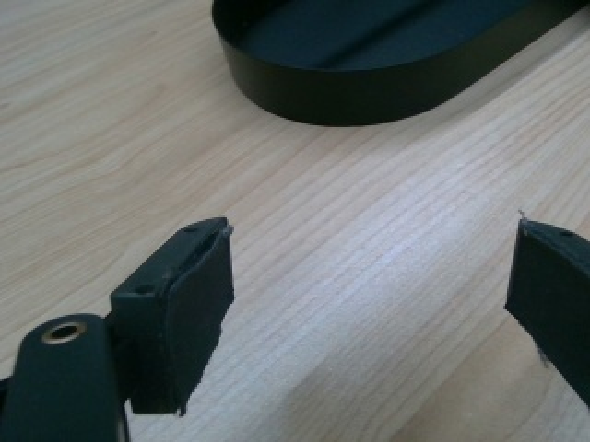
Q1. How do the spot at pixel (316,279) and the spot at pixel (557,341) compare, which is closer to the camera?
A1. the spot at pixel (557,341)

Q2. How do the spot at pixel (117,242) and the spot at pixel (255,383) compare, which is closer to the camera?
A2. the spot at pixel (255,383)

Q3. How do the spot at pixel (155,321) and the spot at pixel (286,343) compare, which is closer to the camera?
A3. the spot at pixel (155,321)

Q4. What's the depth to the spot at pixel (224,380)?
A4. ~13.3 cm

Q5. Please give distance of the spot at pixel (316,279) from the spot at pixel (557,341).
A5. ~8.5 cm

